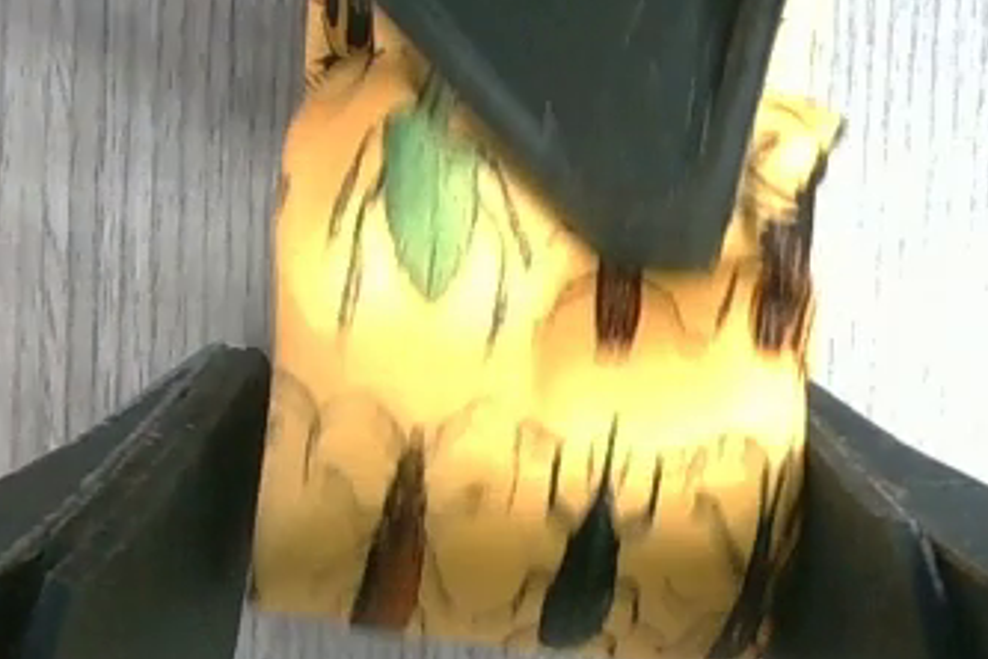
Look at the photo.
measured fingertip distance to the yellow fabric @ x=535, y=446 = 4 cm
